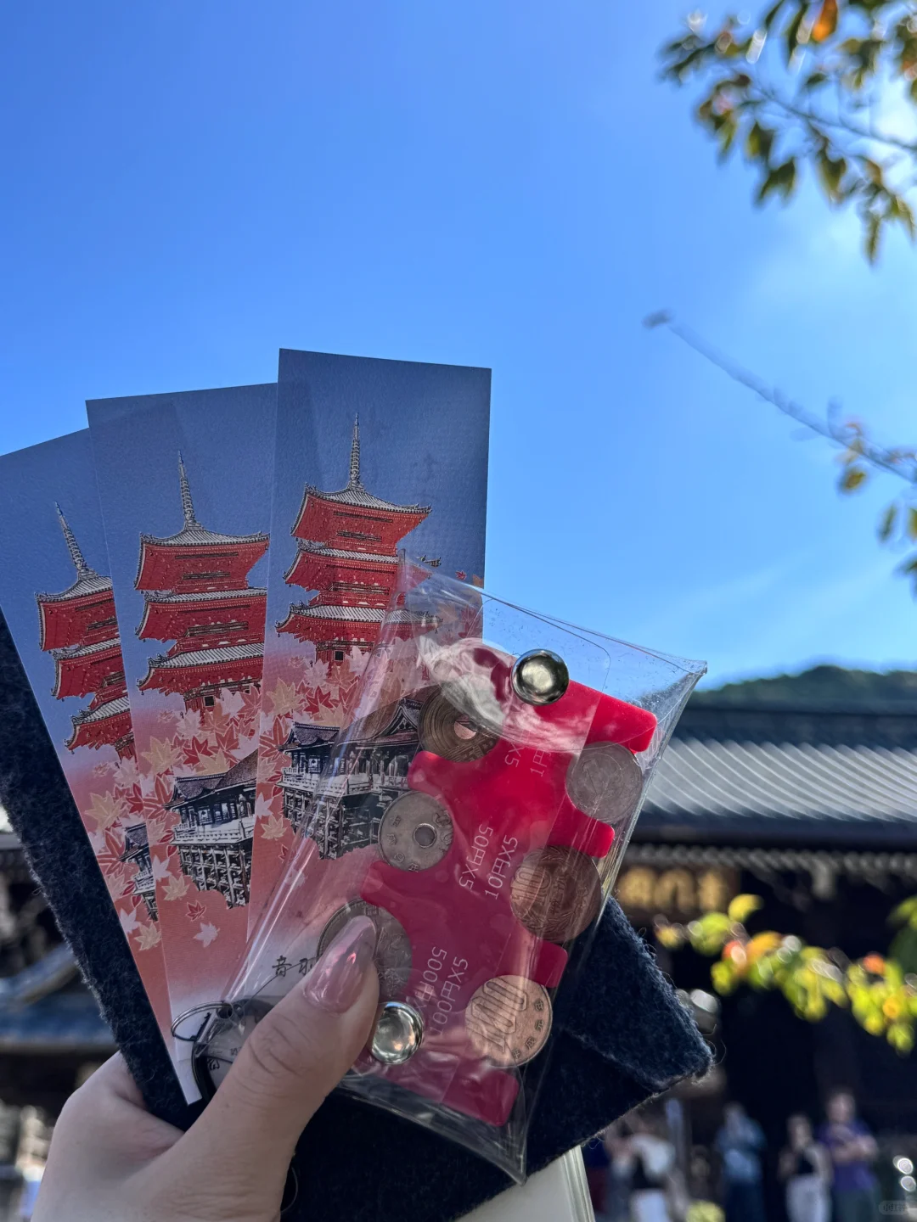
Query: Can you tell how far the transparent vinyl pouch @ (x=458, y=849) is from the camera?
Result: Around 11.3 inches.
Query: Can you tell how far the japanese coin @ (x=384, y=944) is from the camera?
Result: Around 11.1 inches.
Query: Can you tell how far the coin @ (x=224, y=1041) is from the camera?
Result: Around 11.4 inches.
Query: Can you tell how far the point at (x=295, y=830) is from the camera?
Result: Around 11.8 inches.
Query: Can you tell how far the point at (x=310, y=446) is from the camera?
Result: Around 12.4 inches.
Query: Can you tell how far the point at (x=311, y=419) is from the camera?
Result: Around 12.4 inches.
Query: Tell me the distance between the camera and the point at (x=168, y=736).
Result: Approximately 12.2 inches.
